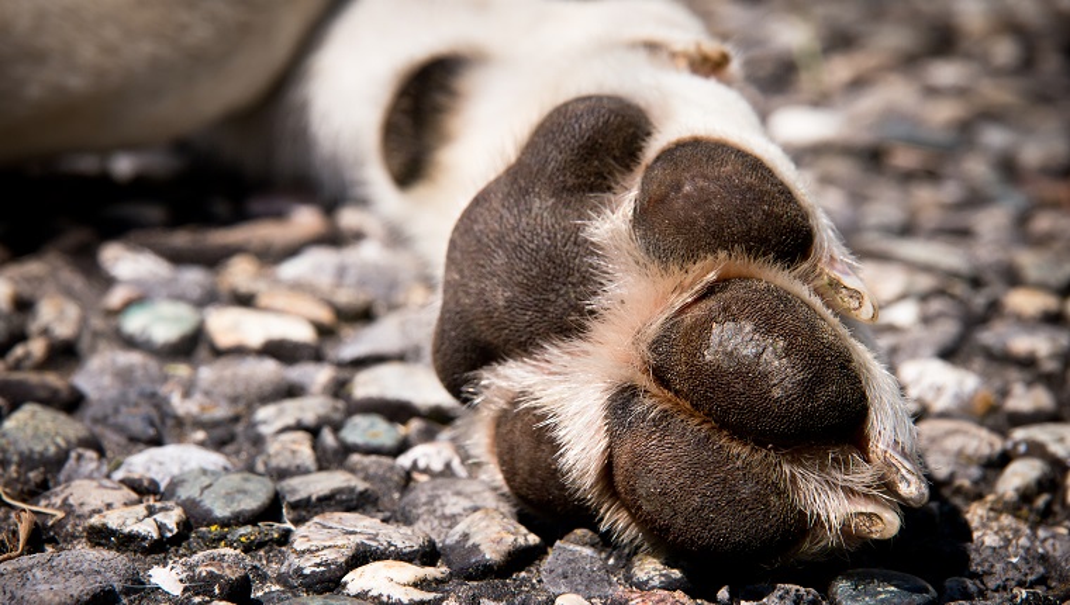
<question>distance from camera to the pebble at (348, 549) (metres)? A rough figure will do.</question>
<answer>0.23 metres.</answer>
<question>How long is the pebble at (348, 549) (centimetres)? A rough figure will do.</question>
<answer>2 centimetres.</answer>
